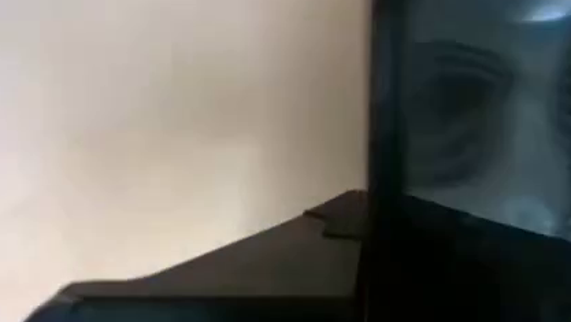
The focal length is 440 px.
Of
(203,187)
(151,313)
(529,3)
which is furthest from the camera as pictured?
(203,187)

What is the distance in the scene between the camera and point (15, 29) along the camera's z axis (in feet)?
0.374

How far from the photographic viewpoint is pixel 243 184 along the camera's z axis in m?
0.122

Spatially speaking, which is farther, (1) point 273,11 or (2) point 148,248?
(2) point 148,248

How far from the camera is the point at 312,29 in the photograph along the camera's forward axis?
106 millimetres

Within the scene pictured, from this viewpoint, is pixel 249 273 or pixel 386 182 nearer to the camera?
pixel 249 273

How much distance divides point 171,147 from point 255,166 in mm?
22

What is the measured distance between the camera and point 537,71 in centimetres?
10.6

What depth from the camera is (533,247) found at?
5.6cm

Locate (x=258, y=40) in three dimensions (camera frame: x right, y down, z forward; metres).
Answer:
(-0.006, -0.030, 0.109)

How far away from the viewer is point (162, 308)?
3.8cm

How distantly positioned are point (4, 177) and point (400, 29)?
0.371ft

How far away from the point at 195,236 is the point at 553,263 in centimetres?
9.8

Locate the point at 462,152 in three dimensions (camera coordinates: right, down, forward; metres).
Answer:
(0.047, -0.002, 0.115)

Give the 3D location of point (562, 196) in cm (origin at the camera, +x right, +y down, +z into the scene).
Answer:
(7.6, 1.0, 11.5)

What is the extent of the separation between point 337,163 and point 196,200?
0.040 m

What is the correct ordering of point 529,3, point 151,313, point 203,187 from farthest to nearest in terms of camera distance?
point 203,187, point 529,3, point 151,313

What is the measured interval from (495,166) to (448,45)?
3.5cm

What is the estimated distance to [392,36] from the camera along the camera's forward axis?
107 millimetres

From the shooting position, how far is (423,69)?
0.109 m

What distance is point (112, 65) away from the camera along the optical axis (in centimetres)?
11.4

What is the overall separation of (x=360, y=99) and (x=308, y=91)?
0.013 metres
